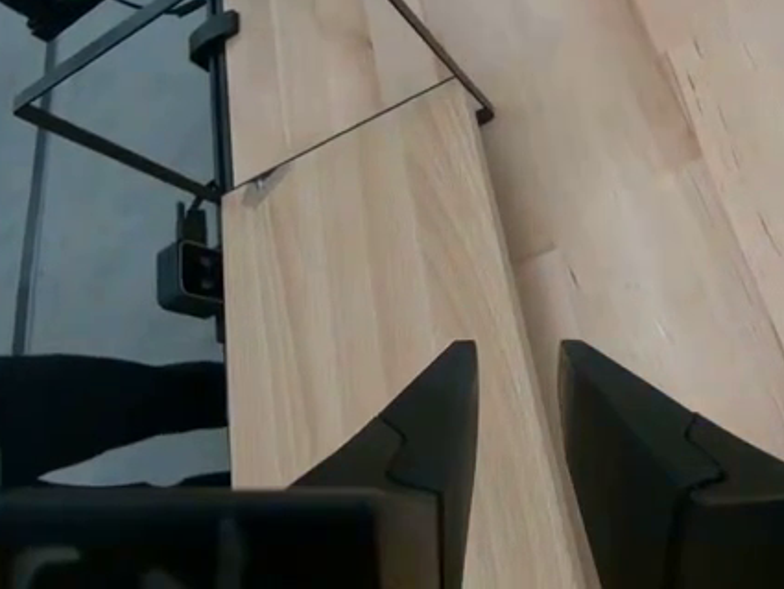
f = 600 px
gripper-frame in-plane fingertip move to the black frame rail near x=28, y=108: left: 24.2 cm, up: 2.2 cm
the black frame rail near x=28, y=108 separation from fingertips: 32.9 cm
